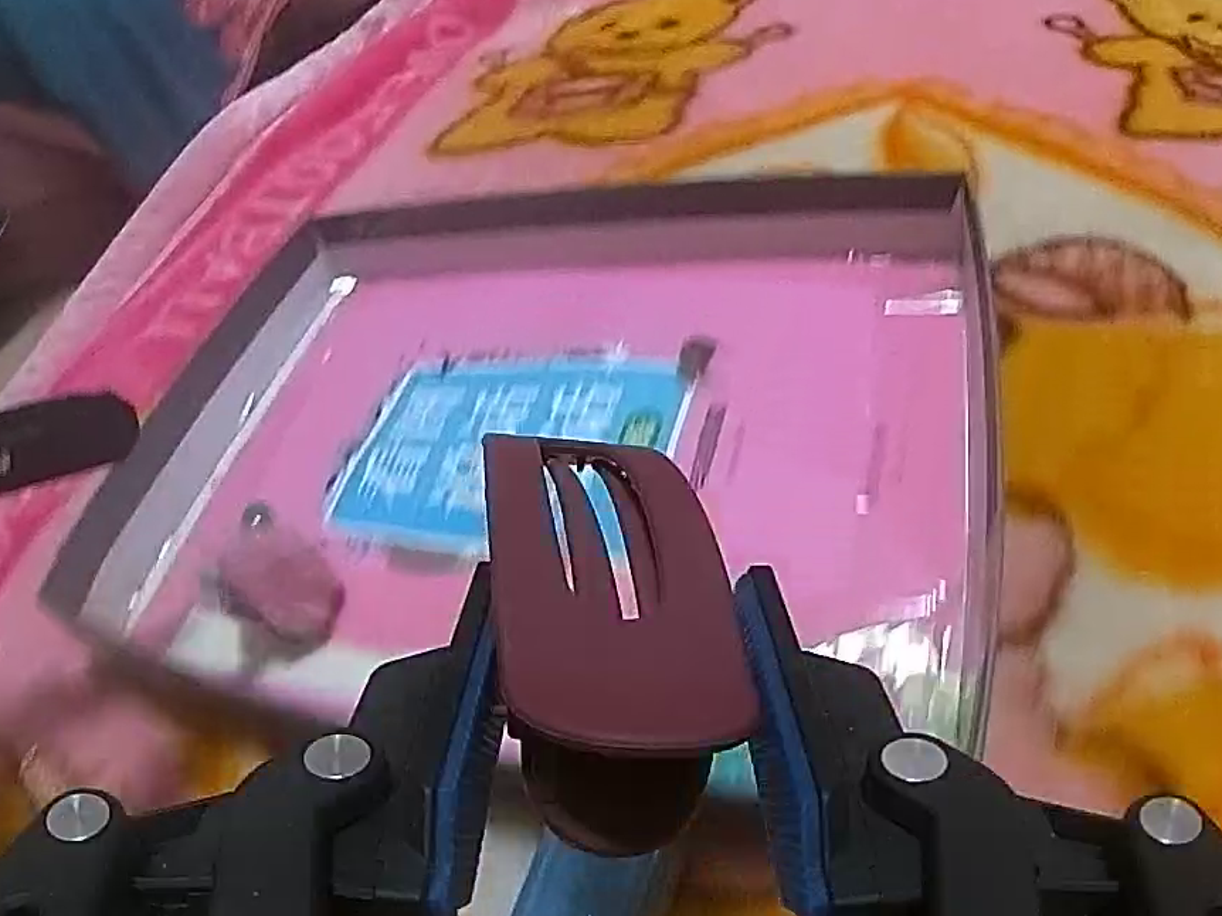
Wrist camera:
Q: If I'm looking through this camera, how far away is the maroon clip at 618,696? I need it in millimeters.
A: 88 millimeters.
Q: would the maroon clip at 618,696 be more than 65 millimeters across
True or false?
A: False.
